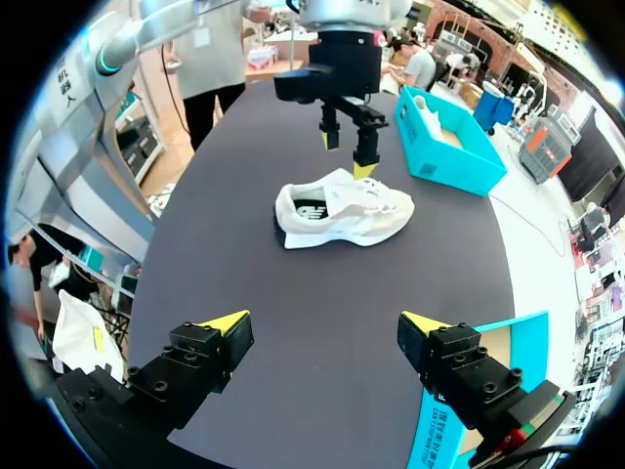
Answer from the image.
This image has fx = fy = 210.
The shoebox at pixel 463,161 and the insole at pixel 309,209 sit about 427 millimetres from each other.
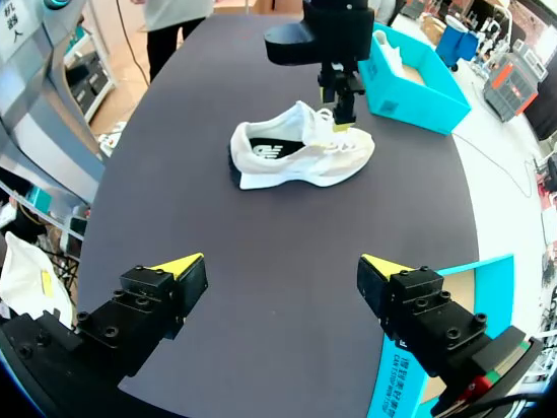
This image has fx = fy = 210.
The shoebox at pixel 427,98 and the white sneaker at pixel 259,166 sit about 460 millimetres from each other.
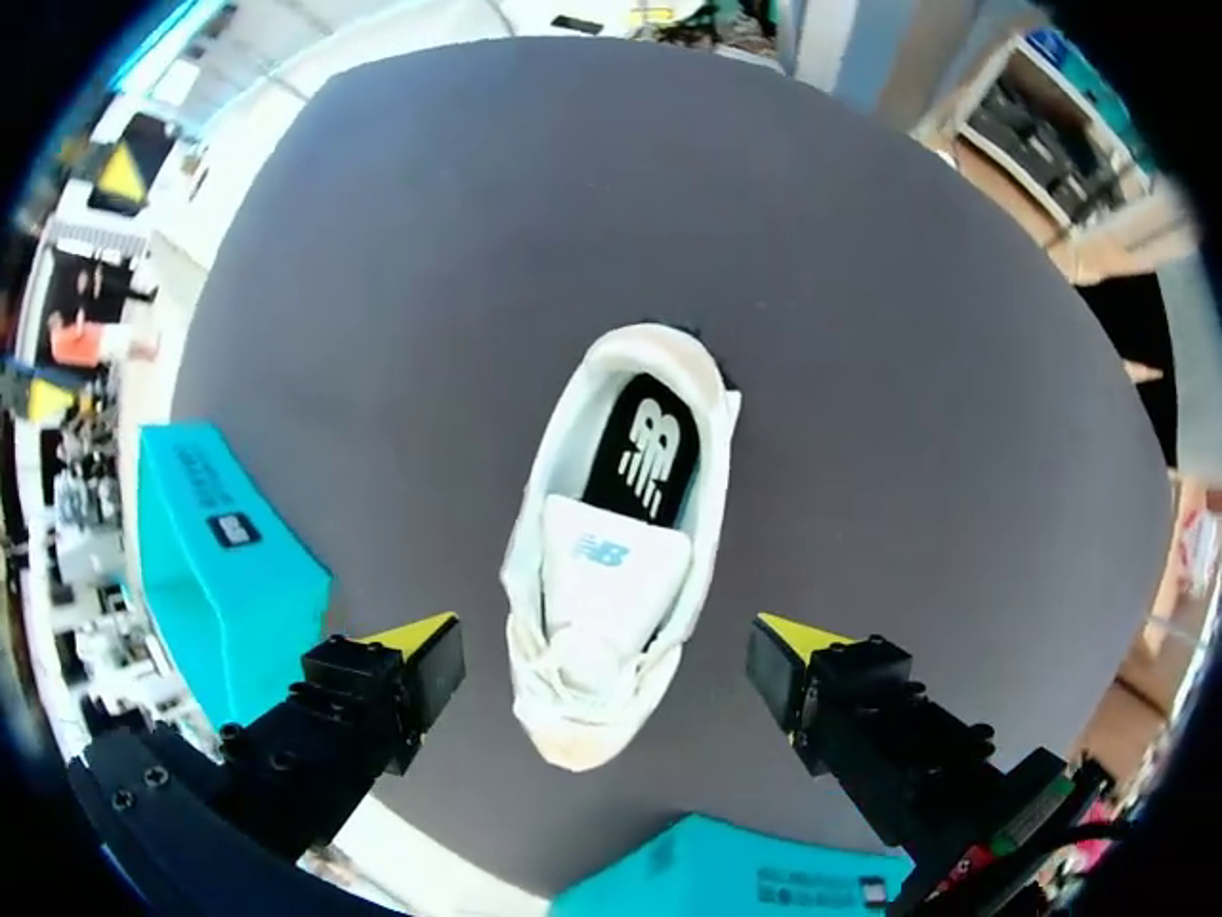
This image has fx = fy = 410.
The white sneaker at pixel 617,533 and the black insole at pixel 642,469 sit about 59 millimetres from each other.
